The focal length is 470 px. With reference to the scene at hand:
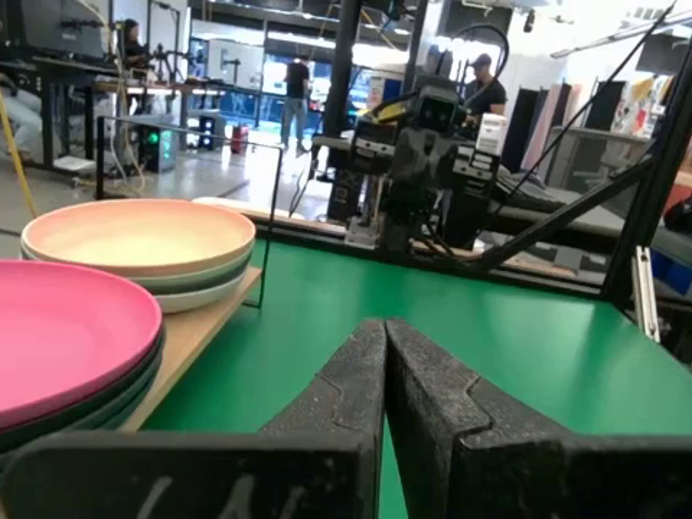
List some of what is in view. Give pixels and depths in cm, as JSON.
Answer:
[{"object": "pale green plate", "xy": [188, 281], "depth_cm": 35.3}]

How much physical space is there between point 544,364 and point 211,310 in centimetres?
36.8

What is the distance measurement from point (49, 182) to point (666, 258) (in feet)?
14.46

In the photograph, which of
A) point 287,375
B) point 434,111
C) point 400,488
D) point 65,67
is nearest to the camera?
point 400,488

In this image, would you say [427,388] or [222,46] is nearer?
[427,388]

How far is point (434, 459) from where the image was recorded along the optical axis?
0.06 metres

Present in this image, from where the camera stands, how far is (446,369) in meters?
0.08

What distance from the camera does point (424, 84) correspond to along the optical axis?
63.7 centimetres

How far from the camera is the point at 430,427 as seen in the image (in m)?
0.07

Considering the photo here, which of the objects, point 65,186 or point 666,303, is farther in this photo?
point 65,186

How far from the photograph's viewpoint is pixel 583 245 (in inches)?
39.09

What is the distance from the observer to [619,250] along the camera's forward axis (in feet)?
2.44

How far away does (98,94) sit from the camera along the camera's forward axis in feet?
13.65

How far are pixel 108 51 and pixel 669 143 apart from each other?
4.47m

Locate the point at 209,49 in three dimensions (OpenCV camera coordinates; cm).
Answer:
(-140.2, -215.5, 477.2)

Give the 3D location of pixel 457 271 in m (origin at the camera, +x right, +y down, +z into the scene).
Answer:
(0.182, 0.020, 0.767)

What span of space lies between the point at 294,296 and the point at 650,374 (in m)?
0.43

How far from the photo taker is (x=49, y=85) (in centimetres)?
377.4
